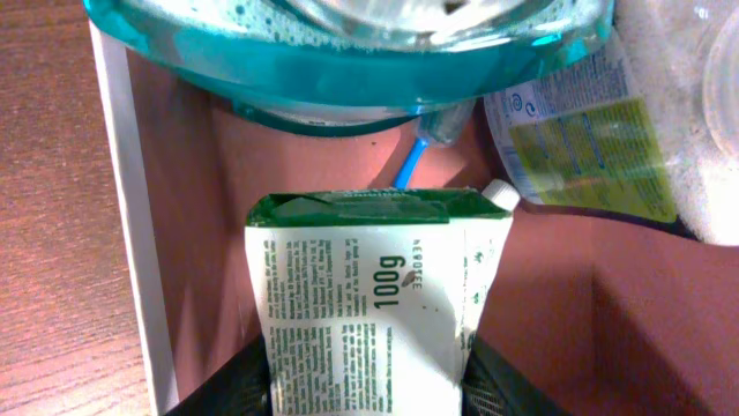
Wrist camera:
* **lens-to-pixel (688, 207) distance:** 0.098 m
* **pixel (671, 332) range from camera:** 0.162 m
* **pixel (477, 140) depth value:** 0.188 m
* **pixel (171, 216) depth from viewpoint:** 0.102 m
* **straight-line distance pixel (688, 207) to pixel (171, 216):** 0.139 m
